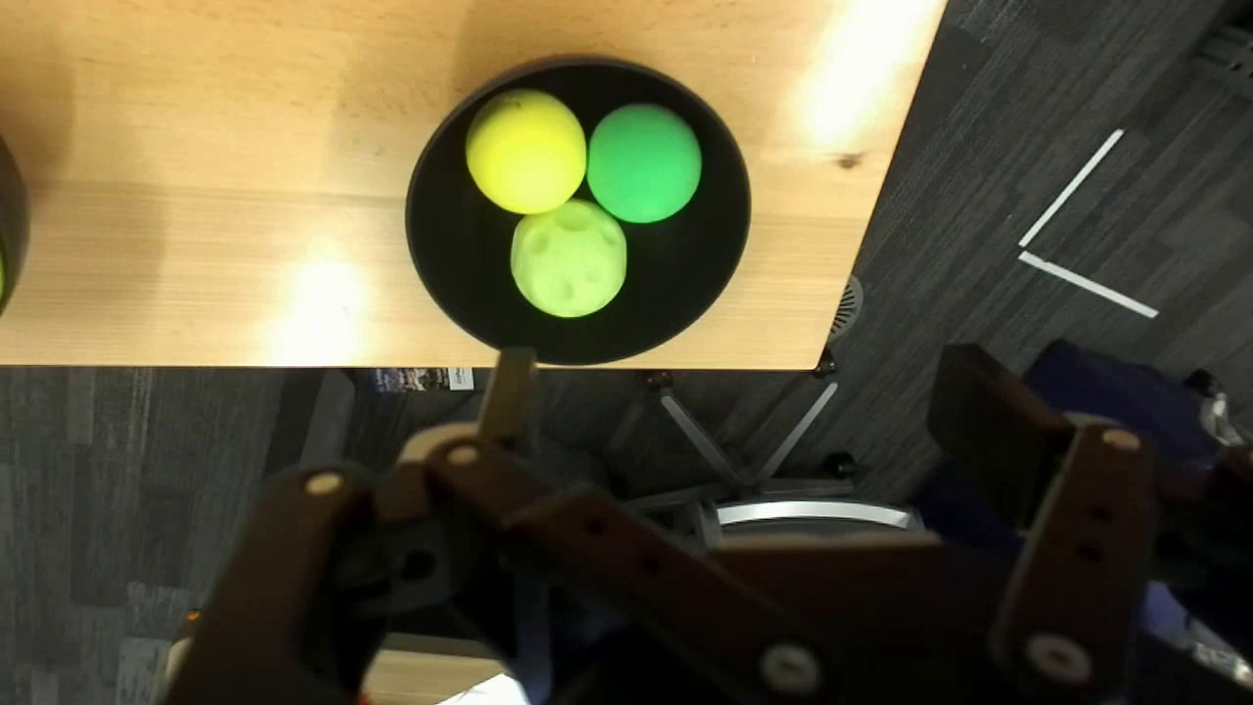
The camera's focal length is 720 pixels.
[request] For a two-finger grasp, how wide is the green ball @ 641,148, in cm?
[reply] I'd put it at 5.7 cm.
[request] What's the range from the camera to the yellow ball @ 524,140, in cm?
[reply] The yellow ball @ 524,140 sits about 34.1 cm away.
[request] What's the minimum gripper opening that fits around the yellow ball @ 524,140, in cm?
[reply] Just about 5.8 cm.
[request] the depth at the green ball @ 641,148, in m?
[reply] Roughly 0.352 m from the viewpoint.
